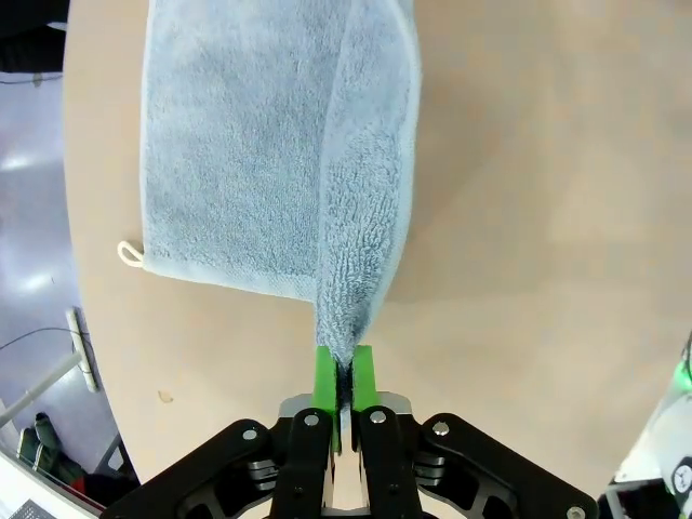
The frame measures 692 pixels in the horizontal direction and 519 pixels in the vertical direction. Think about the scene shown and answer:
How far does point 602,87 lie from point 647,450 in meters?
0.54

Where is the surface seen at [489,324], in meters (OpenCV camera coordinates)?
(0.109, 0.044, 0.280)

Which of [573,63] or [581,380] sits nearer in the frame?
[573,63]

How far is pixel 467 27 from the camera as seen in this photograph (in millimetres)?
212

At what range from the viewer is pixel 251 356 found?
1.091 feet

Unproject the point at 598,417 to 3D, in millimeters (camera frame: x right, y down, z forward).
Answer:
(235, 139, 289)

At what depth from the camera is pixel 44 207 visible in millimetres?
1454

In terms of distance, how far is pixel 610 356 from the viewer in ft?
0.88

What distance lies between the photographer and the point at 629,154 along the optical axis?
0.21 meters

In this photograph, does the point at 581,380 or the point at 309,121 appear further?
the point at 581,380

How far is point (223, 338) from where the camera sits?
1.090ft

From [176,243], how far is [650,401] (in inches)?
17.92

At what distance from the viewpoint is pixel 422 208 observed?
10.25 inches

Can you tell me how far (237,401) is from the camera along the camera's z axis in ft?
1.17

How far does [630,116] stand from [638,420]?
0.28 metres

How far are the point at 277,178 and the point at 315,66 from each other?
84 millimetres

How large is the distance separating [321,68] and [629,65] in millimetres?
218

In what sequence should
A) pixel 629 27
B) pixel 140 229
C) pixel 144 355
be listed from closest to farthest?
pixel 629 27
pixel 140 229
pixel 144 355

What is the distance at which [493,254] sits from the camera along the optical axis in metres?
0.26

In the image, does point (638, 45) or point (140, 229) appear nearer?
point (638, 45)

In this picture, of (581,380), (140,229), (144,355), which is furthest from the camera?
(144,355)

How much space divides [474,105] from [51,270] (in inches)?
80.95

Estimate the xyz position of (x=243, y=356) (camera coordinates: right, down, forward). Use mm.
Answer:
(-89, 79, 334)
